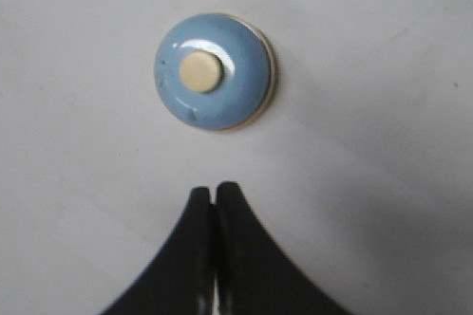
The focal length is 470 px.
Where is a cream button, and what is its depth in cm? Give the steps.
Pixel: (200, 69)
Opposite edges: (179, 71), (221, 71)
Apparent size = 221 - 179 = 42 px
True size ≈ 2.0 cm
Distance from the camera = focal length × true size / apparent size = 470 × 2.0 / 42 = 22.4 cm
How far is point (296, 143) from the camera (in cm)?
25.0
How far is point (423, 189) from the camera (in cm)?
23.8
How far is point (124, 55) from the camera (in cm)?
26.9
